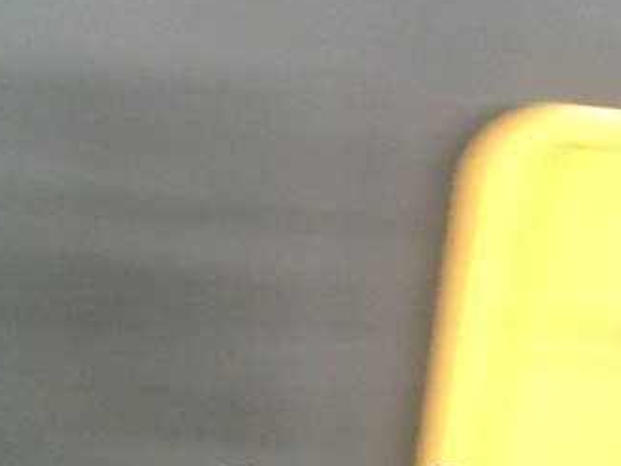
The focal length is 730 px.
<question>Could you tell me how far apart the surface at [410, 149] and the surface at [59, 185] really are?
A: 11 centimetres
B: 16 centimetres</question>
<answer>B: 16 centimetres</answer>
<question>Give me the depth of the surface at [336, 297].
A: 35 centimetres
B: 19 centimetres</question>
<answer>A: 35 centimetres</answer>
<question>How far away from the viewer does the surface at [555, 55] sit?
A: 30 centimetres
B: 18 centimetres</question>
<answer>A: 30 centimetres</answer>
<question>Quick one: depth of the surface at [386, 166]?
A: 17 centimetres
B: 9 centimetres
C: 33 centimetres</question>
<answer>C: 33 centimetres</answer>
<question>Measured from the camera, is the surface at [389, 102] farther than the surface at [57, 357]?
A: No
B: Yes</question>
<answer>A: No</answer>
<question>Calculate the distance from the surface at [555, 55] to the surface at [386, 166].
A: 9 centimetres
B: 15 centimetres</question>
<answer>A: 9 centimetres</answer>
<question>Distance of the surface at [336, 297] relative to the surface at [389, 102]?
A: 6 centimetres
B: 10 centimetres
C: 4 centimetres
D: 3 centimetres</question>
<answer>B: 10 centimetres</answer>
